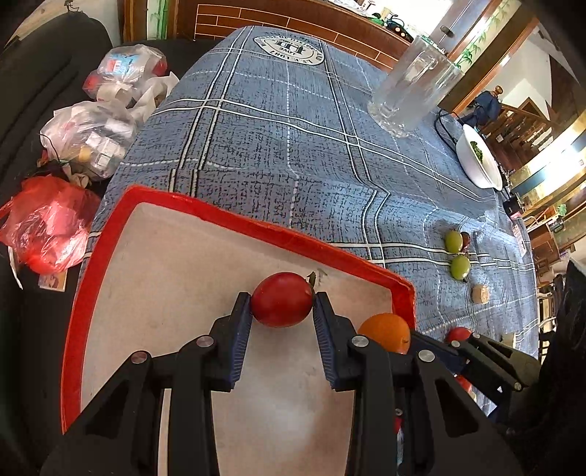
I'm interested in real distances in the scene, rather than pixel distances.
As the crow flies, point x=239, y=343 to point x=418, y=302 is 17.2 centimetres.
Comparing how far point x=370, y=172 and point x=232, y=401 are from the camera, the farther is point x=370, y=172.
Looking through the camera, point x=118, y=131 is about 38.6 centimetres away.
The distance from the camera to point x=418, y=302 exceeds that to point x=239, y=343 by 9.1 centimetres.
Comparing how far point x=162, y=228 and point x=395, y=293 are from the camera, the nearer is point x=162, y=228.
